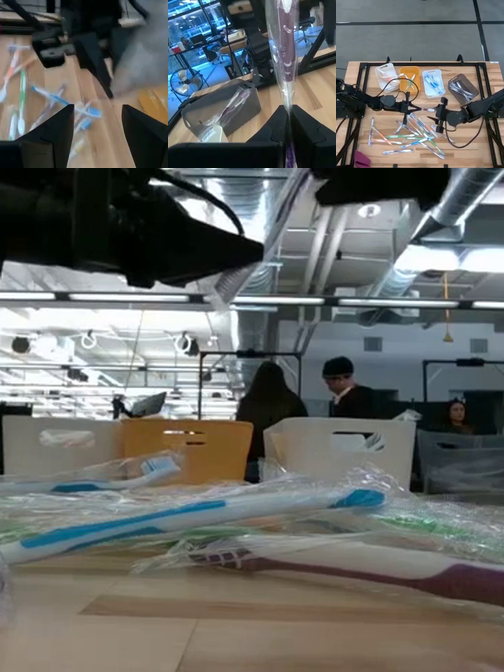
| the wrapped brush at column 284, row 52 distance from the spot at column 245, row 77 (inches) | 24.9 |
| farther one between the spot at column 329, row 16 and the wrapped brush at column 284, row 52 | spot at column 329, row 16 |
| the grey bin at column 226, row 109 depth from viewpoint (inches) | 17.2 |
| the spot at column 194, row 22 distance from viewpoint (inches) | 157.5 |
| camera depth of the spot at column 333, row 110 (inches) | 13.0 |
